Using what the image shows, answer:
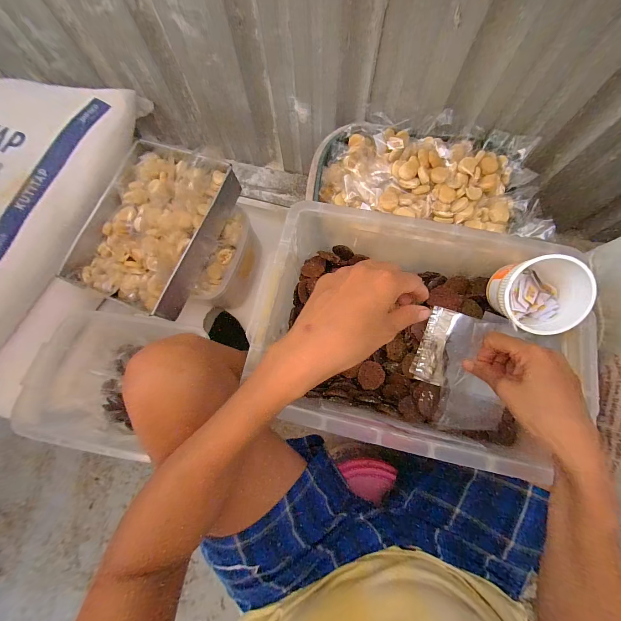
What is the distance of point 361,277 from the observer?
0.659 feet

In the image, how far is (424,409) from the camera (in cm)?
35.2

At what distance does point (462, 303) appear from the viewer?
1.307 ft

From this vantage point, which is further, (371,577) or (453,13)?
(453,13)

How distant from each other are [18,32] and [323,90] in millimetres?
718

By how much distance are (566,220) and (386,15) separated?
0.568m

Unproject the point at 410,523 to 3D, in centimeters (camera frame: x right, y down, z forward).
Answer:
(14.2, 30.2, 38.2)

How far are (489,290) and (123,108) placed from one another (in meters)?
0.852

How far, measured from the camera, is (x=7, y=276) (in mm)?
523

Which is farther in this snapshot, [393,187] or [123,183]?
[123,183]

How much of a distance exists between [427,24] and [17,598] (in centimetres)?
153.8

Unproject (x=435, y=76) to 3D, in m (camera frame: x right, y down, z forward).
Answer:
(0.212, -0.399, 0.458)

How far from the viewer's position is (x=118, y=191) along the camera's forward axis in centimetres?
54.8

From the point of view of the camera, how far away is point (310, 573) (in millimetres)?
324

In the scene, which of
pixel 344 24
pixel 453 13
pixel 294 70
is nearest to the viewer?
pixel 453 13

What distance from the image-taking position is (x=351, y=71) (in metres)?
0.496

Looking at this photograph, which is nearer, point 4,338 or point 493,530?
point 493,530

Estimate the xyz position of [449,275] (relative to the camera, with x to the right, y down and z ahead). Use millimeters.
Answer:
(227, -57, 440)

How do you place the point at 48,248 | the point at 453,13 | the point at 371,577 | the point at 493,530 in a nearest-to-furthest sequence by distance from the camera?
the point at 371,577 < the point at 493,530 < the point at 453,13 < the point at 48,248

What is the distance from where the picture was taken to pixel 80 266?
1.755 ft

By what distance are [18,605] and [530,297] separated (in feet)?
4.472

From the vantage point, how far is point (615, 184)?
545 millimetres

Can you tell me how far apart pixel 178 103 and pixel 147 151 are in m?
0.198
